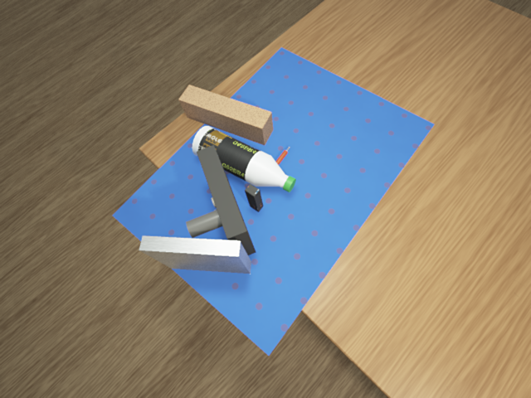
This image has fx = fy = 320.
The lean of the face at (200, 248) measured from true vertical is 90 deg.
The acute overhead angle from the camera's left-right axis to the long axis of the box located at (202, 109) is 26 deg.
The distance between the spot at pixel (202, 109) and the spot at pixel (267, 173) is 22cm.
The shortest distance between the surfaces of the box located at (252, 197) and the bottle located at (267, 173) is 2cm.
